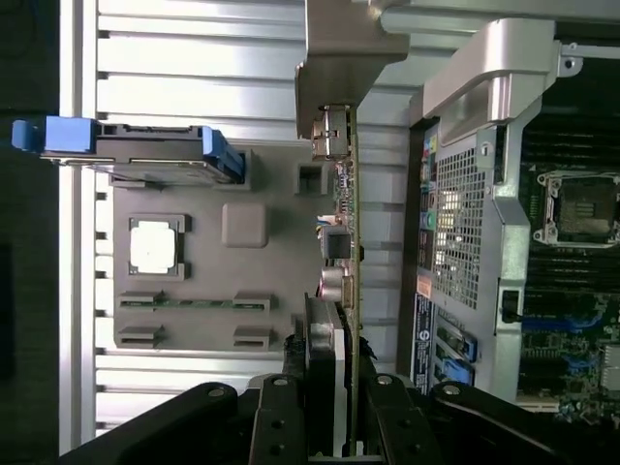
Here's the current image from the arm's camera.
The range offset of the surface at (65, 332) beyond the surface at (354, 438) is 27.5 centimeters.
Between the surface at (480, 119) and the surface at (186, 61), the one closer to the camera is the surface at (480, 119).
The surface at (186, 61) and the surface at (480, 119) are 28.5 centimeters apart.
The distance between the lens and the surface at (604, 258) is 37.7 centimeters.
